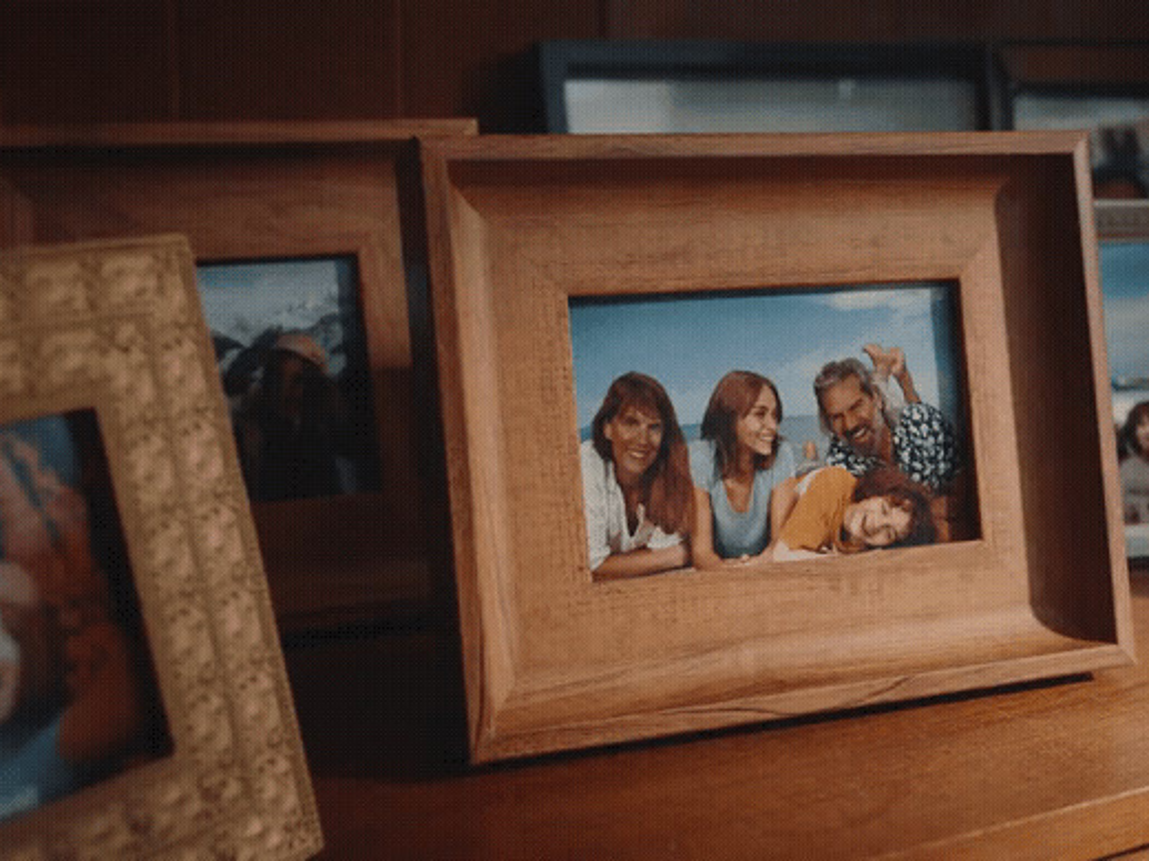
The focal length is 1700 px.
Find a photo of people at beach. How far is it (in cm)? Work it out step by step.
Location: (770, 424)
Edges: (580, 442), (964, 411)
Size in the image = sqrt((964 - 580)^2 + (442 - 411)^2) = 385 px
True size: about 14.6 cm
Distance = focal length * true size / size in the image = 1700 * 14.6 / 385 = 64.5 cm
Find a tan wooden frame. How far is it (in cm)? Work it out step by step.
Location: (743, 246)
Edges: (451, 444), (1108, 405)
Size in the image = sqrt((1108 - 451)^2 + (444 - 405)^2) = 658 px
True size: about 24.5 cm
Distance = focal length * true size / size in the image = 1700 * 24.5 / 658 = 63.3 cm
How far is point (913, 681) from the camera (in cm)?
62.7
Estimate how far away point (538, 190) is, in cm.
61.4
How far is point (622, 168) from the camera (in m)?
0.620
